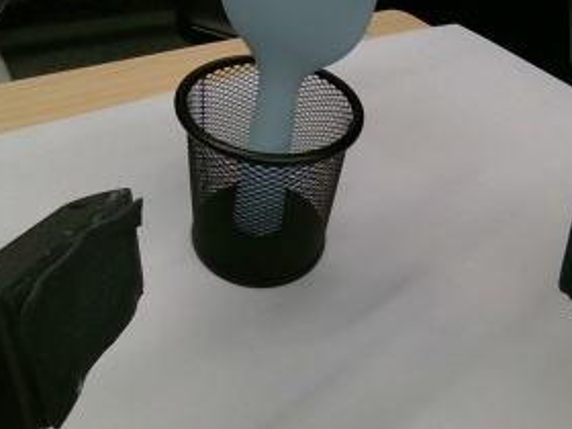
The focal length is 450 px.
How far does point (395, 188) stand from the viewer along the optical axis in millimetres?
328

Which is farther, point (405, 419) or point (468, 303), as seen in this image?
point (468, 303)

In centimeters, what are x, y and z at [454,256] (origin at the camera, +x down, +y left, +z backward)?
(2.8, -11.3, -28.9)

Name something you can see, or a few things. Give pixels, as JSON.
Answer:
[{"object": "black mesh cup", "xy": [268, 180]}]

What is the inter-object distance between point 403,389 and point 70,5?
205.6cm

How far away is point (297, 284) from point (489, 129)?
259 millimetres

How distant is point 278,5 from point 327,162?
68 mm

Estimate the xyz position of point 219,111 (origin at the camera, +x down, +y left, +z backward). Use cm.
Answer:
(-5.7, 3.6, -25.0)

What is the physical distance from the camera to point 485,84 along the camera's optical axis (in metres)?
0.458

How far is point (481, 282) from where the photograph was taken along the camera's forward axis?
0.903 ft

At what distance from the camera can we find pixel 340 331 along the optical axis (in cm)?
24.3

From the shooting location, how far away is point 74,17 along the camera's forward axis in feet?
5.752

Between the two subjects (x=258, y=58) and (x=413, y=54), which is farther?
(x=413, y=54)

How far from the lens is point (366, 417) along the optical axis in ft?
0.699

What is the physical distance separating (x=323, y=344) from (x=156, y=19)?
1.884m

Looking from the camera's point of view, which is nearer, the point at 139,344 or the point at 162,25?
the point at 139,344

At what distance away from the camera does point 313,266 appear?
0.272m

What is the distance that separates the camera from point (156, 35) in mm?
1731
